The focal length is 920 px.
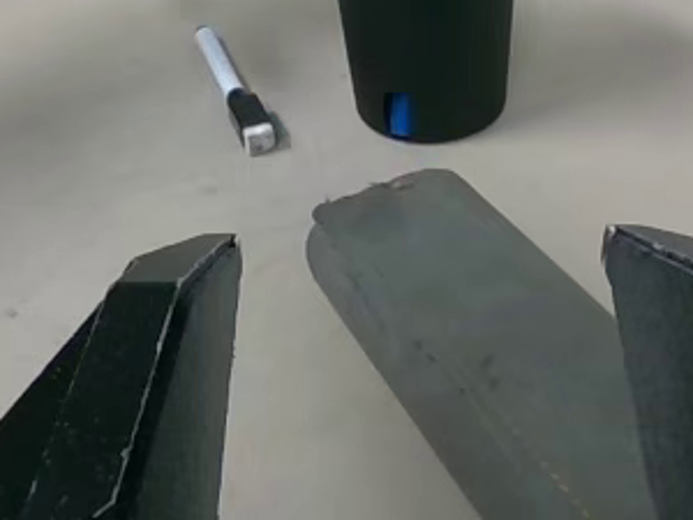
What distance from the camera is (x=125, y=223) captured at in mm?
312

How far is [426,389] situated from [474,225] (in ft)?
0.171

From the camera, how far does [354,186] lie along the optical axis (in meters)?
0.319

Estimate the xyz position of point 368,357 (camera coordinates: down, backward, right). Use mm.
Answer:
(26, -255, 6)

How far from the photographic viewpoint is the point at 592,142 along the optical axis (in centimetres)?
32.3

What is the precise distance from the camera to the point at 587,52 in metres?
0.370

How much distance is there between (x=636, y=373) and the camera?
98 millimetres

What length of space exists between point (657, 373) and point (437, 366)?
12.3 centimetres

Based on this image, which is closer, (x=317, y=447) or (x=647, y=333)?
(x=647, y=333)

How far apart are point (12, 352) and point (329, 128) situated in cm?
14.3

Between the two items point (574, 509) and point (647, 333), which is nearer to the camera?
point (647, 333)

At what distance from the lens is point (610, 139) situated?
323mm

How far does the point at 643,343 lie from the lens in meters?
0.097

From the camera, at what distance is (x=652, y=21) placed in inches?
15.10

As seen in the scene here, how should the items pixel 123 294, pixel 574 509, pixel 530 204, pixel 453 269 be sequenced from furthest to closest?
1. pixel 530 204
2. pixel 453 269
3. pixel 574 509
4. pixel 123 294

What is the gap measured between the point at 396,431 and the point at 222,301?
15.5cm

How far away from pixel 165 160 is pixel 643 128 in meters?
0.177

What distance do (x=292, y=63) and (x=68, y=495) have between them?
1.109 ft

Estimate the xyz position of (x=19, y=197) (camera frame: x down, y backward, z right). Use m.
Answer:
(-0.023, -0.329, -0.121)

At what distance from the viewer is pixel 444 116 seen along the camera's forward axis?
32.0 centimetres

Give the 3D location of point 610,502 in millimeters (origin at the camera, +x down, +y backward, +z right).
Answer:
(47, -184, 51)

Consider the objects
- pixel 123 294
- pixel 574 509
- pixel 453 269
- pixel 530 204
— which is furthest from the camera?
pixel 530 204

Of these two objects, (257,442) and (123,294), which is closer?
(123,294)
